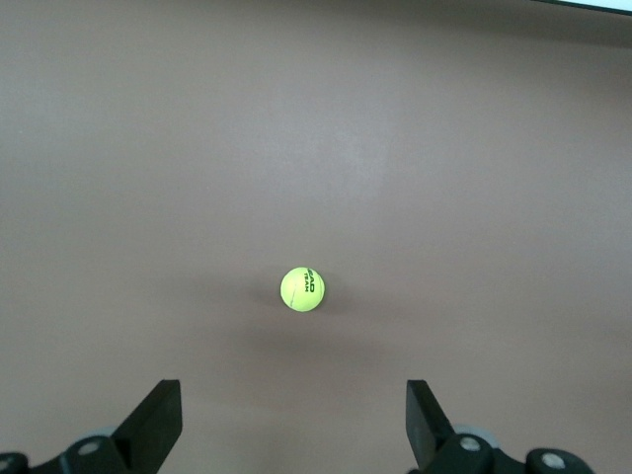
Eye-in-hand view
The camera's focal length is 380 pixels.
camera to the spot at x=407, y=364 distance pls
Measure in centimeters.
The depth is 62.0 cm.
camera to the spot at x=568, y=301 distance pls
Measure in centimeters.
The depth is 60.8 cm.
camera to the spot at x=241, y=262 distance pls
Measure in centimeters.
The depth is 61.0 cm.
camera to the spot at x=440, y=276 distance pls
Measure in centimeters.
The depth is 60.8 cm.
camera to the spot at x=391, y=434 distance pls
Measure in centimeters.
The depth is 63.0 cm.
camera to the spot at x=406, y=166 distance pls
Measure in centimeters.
The depth is 59.3 cm.
